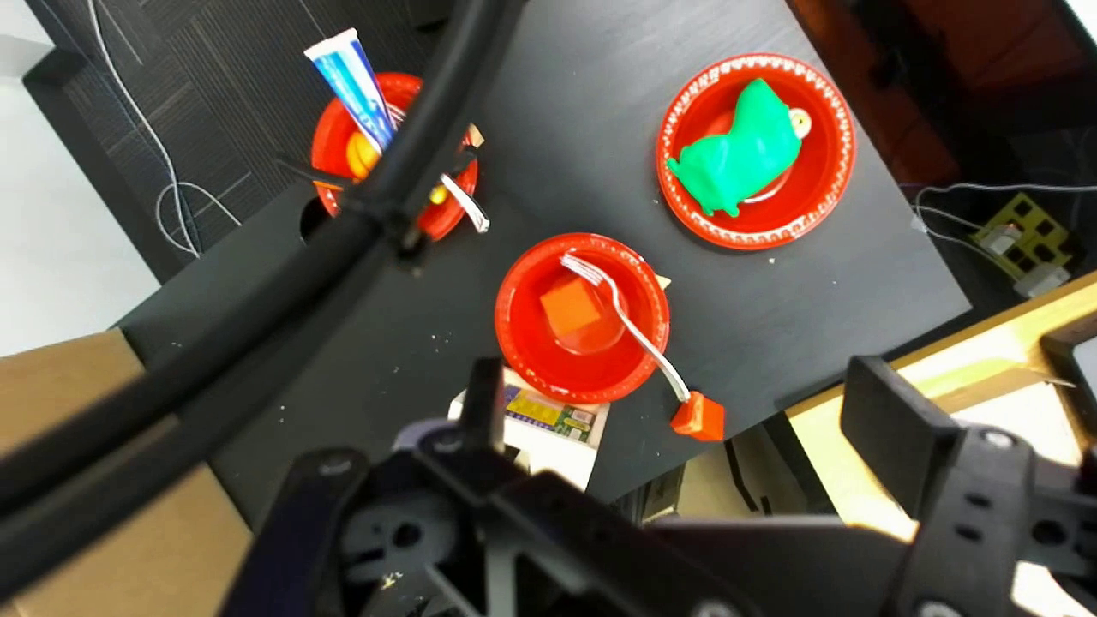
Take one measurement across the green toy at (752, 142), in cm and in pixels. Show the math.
Physical size ≈ 11.8 cm
Edges: (694, 198), (789, 109)
Size in pixels = √((789 − 694)² + (198 − 109)²) = 130 px
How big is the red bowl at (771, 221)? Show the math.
Physical size ≈ 18.3 cm
Edges: (700, 235), (811, 68)
Size in pixels = √((811 − 700)² + (235 − 68)²) = 201 px
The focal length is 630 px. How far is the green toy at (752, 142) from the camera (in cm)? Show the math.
Distance from the camera = focal length × physical size / size in pixels = 630 × 11.8 / 130 = 57.2 cm
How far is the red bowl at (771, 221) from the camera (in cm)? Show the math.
Distance from the camera = focal length × physical size / size in pixels = 630 × 18.3 / 201 = 57.4 cm
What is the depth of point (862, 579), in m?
0.085
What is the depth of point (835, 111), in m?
0.587
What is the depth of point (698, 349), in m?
0.672
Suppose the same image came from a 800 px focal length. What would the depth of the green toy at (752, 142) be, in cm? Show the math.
Distance from the camera = focal length × physical size / size in pixels = 800 × 11.8 / 130 = 72.6 cm
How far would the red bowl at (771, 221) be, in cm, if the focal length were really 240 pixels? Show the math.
Distance from the camera = focal length × physical size / size in pixels = 240 × 18.3 / 201 = 21.9 cm
